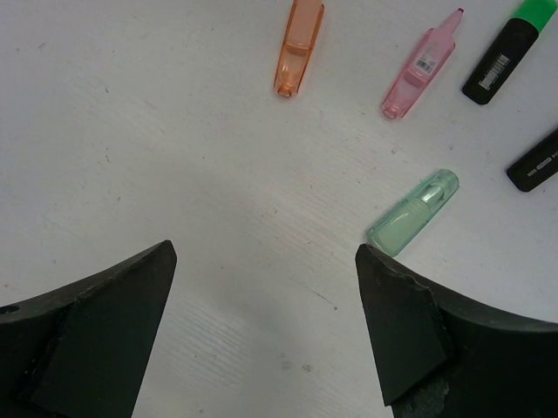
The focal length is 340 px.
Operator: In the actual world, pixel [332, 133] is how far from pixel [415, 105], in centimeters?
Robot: 7.3 cm
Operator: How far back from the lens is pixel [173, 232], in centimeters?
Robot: 25.9 cm
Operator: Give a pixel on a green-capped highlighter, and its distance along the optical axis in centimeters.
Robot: [506, 52], 27.2 cm
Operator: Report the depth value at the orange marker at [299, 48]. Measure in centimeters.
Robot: 27.0 cm
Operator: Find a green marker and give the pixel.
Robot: [412, 213]
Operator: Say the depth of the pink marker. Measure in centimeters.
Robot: 26.9 cm
